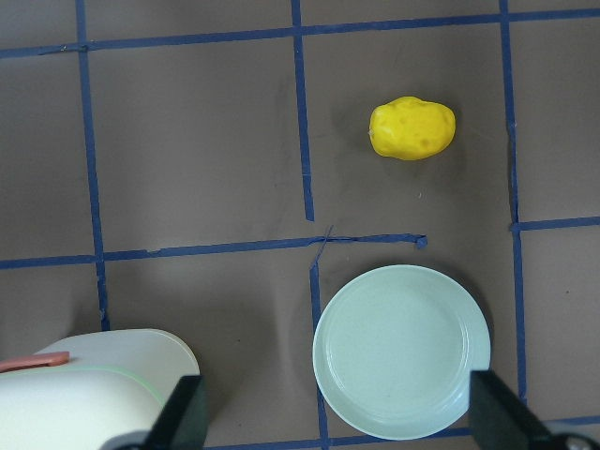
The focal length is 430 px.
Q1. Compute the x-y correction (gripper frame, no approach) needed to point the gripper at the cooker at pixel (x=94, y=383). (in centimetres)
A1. 17.3 centimetres left and 8.0 centimetres down.

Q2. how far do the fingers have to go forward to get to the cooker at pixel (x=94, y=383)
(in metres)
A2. Approximately 0.169 metres.

